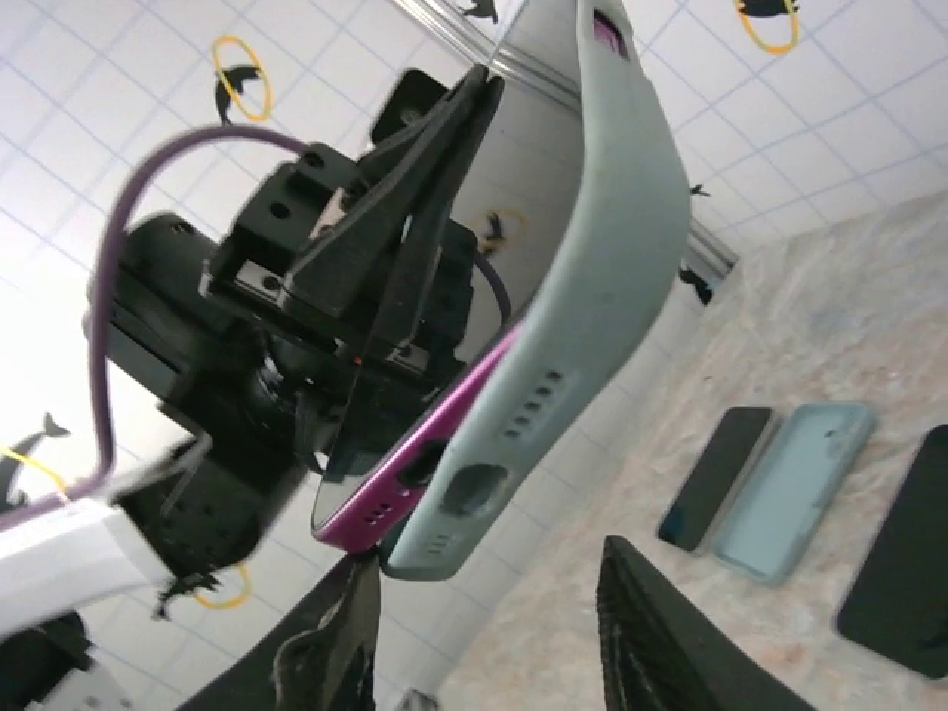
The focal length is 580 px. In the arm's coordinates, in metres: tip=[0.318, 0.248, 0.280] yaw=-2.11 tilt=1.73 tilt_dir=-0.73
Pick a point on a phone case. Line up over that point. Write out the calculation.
Phone case: pixel (765, 533)
Spot straight below the gripper: below the image
Gap right in the image: about 0.000 m
Gap up in the image: about 0.308 m
Image right, in the arm's axes = (cos(yaw), sin(yaw)) = (cos(-2.11), sin(-2.11)) = (-0.513, -0.858)
Image up, in the arm's axes = (-sin(yaw), cos(yaw)) = (0.858, -0.513)
Move = gap right * image right + gap up * image up = 0.000 * (-0.513, -0.858) + 0.308 * (0.858, -0.513) = (0.264, -0.158) m
Goal = tip + move = (0.318, 0.248) + (0.264, -0.158) = (0.582, 0.090) m
Length of the move = sqrt(0.264^2 + (-0.158)^2) = 0.308 m
Lined up before moving (within 0.02 m)? 0.308 >= 0.02, so no
